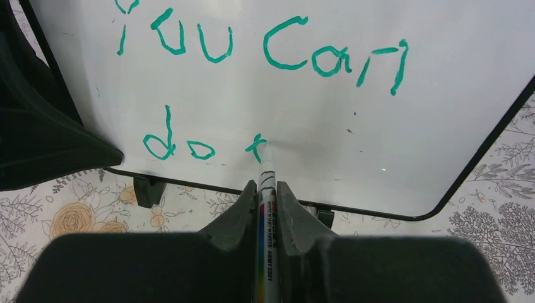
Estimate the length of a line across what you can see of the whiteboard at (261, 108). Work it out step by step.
True span ≈ 29.8 cm
Opposite edges: (77, 108), (508, 108)
Apparent span = 508 - 77 = 431 px
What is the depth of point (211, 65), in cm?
17.4
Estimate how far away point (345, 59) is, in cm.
16.1
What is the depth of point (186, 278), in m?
0.033
